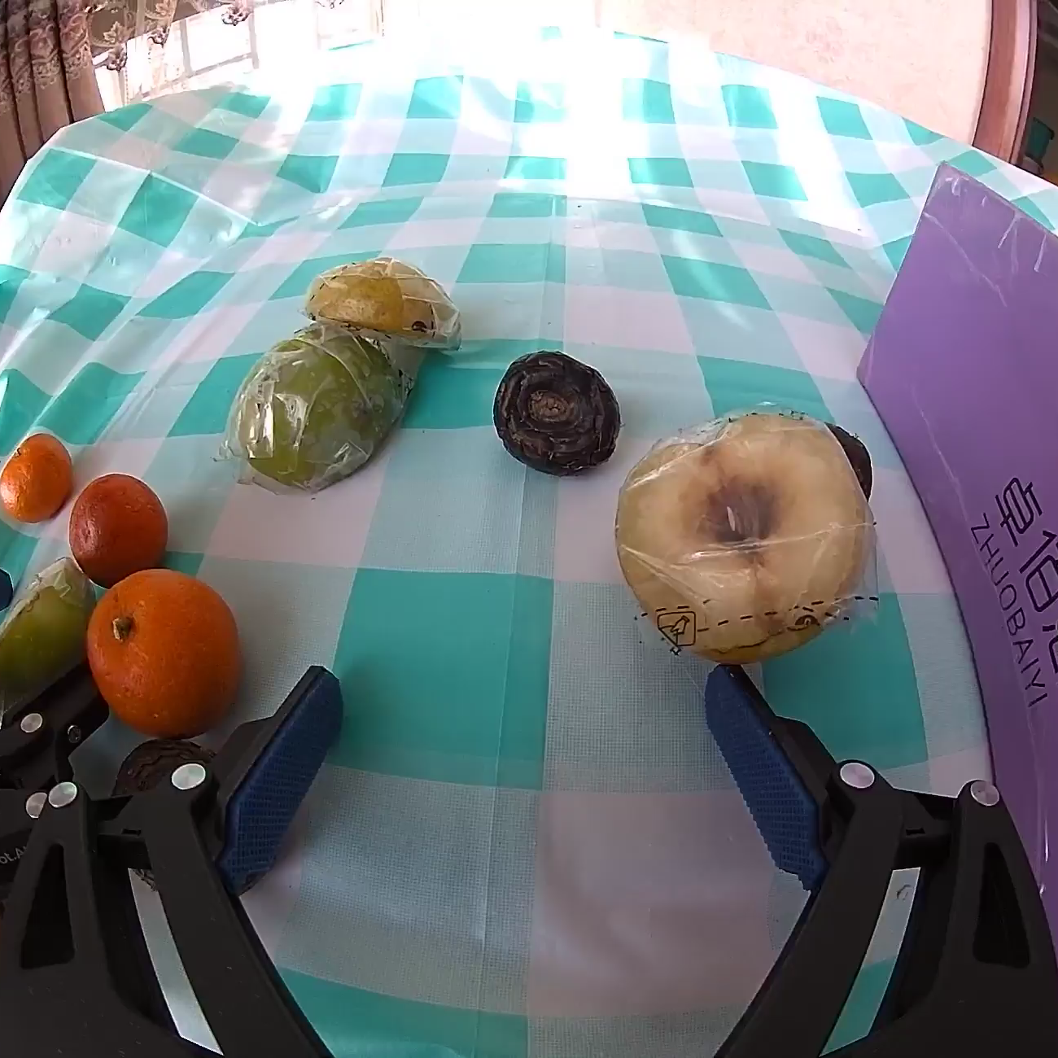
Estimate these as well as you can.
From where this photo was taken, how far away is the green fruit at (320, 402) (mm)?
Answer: ~141 mm
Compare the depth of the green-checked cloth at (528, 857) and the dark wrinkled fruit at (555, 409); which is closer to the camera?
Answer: The green-checked cloth
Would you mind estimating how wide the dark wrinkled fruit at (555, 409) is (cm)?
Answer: ~3.8 cm
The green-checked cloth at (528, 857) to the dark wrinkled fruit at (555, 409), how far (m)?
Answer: ~0.120 m
